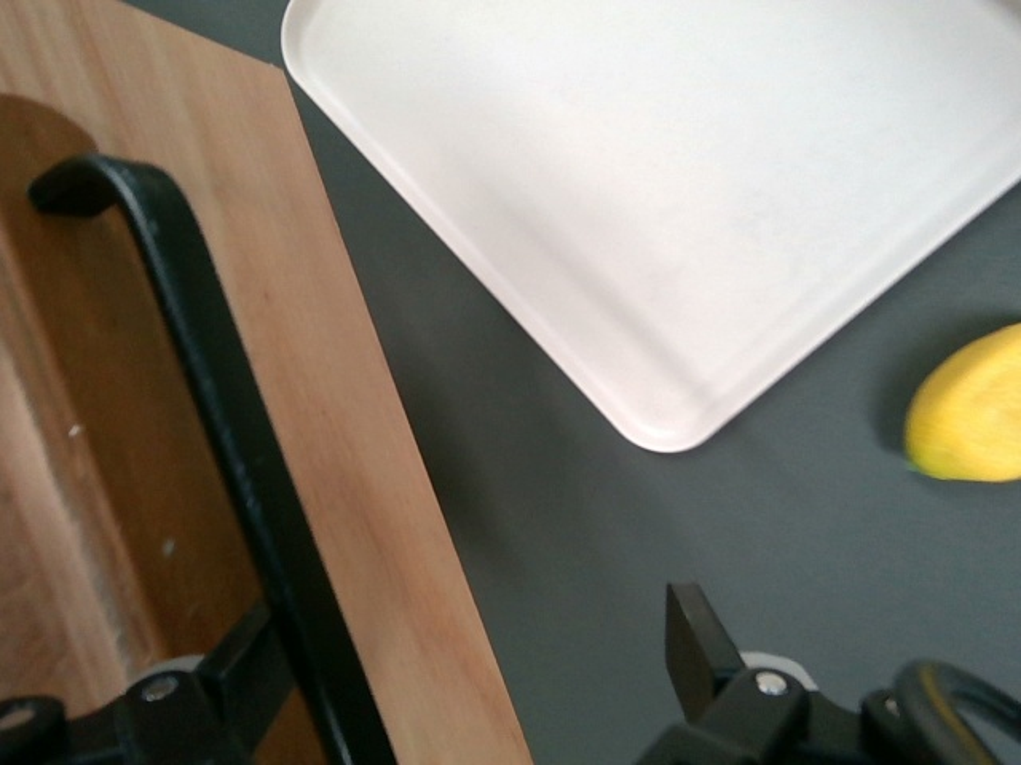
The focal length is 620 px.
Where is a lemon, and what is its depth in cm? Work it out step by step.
Location: (962, 431)
Edge pixels: (962, 348), (962, 478)
Size in pixels = 478 − 348 = 130 px
True size ≈ 6.0 cm
Depth = focal length × true size / size in pixels = 620 × 6.0 / 130 = 28.6 cm
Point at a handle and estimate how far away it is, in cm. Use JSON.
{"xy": [86, 184], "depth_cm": 12.4}
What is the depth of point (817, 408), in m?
0.321
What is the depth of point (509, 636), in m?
0.424
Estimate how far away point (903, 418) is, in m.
0.307
